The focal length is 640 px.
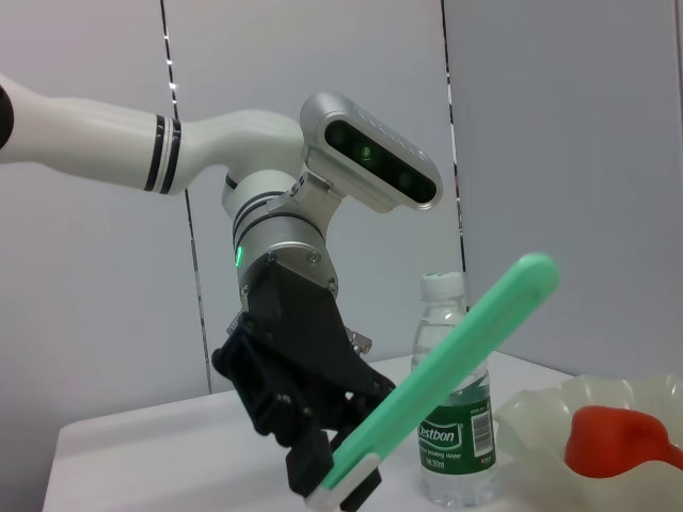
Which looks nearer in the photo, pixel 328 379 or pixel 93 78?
pixel 328 379

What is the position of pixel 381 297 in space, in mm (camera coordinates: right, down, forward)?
(50, 60, 979)

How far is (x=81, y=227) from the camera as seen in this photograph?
0.840m

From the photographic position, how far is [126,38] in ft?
2.763

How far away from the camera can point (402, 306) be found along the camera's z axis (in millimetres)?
990

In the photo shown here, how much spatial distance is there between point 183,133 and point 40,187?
438mm

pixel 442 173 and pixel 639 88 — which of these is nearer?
pixel 639 88

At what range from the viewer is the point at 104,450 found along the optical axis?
0.705m

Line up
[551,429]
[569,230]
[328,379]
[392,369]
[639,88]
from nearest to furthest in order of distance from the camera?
[328,379] → [551,429] → [639,88] → [569,230] → [392,369]

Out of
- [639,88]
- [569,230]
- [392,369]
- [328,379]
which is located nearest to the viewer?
[328,379]

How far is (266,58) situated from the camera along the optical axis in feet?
2.953

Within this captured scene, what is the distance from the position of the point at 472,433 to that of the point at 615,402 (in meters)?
0.168

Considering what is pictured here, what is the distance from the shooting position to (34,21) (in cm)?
80.6

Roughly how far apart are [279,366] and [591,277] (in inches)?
21.55

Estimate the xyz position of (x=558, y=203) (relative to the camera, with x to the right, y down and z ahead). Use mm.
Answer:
(258, -67, 797)

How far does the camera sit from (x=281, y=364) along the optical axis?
321mm

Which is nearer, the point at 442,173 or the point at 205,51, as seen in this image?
the point at 205,51

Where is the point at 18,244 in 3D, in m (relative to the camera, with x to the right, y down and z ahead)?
(-0.413, -0.016, 0.816)

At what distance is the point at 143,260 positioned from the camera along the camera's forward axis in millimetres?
868

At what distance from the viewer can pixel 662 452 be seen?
1.533 feet

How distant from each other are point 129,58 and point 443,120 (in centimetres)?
45.4

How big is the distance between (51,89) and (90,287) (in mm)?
255

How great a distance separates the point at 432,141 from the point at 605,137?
31.6 centimetres
